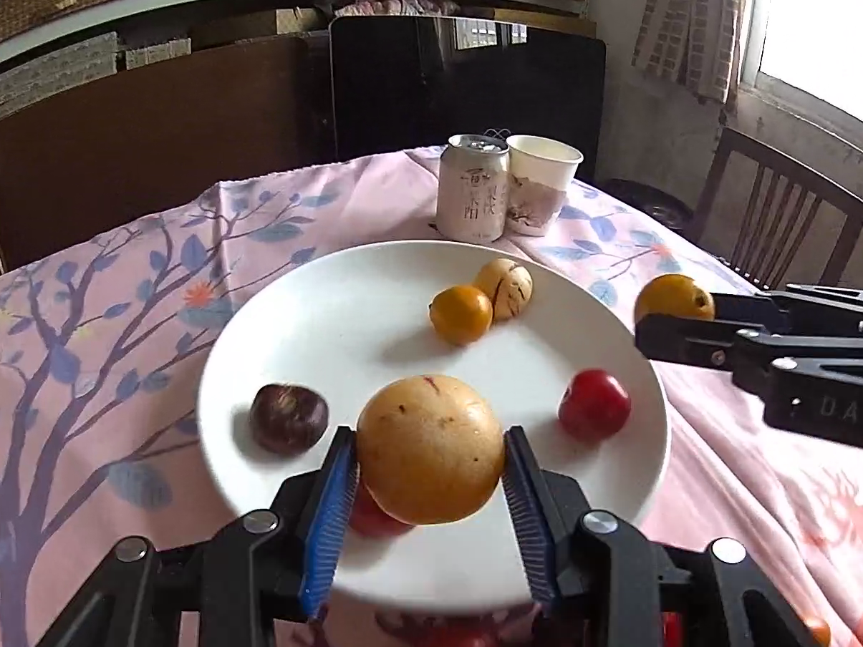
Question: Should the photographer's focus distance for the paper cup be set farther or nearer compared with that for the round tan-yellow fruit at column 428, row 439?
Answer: farther

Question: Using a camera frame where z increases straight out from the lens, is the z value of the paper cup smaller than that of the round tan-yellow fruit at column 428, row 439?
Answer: no

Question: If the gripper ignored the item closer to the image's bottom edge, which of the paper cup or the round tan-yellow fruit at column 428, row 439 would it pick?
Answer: the paper cup

